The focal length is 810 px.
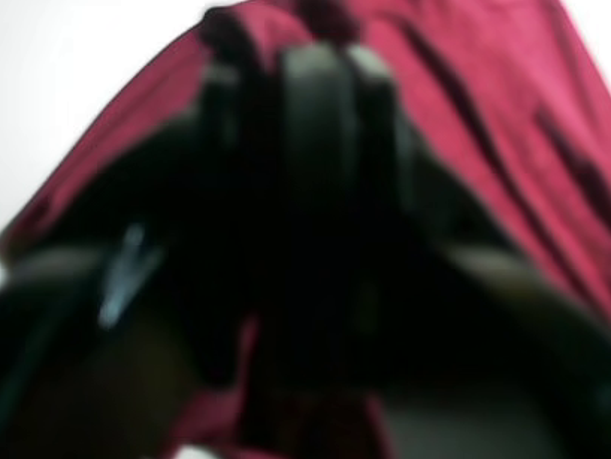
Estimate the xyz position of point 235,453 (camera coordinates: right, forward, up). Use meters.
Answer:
(-0.031, 0.360, -0.095)

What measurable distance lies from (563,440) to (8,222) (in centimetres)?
28.0

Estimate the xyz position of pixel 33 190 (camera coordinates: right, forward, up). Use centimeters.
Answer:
(-10.7, 31.7, 1.6)

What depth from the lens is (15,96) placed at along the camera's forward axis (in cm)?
31.5

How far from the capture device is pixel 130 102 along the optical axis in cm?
34.6

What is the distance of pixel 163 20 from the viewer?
1.189ft

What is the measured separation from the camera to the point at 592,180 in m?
0.57

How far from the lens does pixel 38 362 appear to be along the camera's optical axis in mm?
67

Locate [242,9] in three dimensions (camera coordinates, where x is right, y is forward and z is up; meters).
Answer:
(-0.031, 0.385, 0.107)

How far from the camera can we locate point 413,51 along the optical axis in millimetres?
473

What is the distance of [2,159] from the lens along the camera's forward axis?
0.31 meters

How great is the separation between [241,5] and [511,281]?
0.33 m

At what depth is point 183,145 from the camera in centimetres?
9.8

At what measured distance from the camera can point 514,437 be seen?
0.236ft
